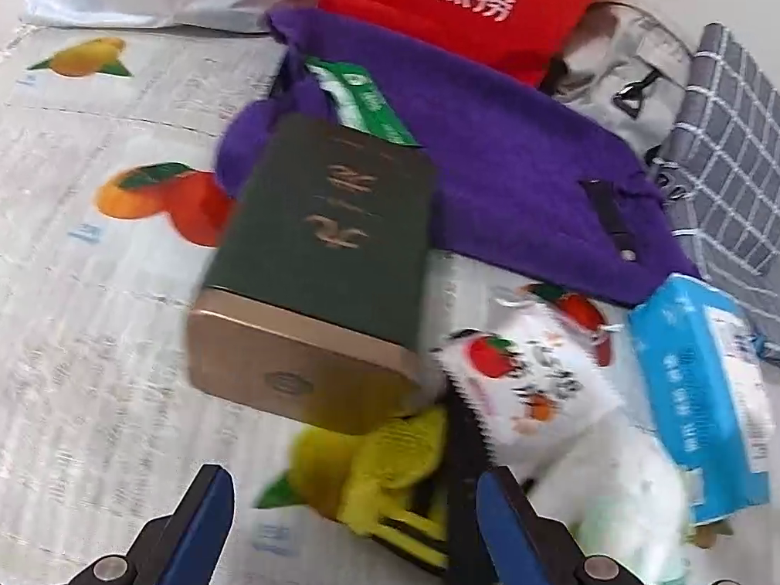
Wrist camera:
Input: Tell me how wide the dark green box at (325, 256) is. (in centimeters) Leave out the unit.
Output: 7.4
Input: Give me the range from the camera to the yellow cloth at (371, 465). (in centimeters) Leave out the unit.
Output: 17.7
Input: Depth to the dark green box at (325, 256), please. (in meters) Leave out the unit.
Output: 0.162
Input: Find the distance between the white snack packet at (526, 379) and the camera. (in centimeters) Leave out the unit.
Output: 18.5
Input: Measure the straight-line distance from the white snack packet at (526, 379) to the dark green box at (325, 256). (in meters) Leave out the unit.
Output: 0.094
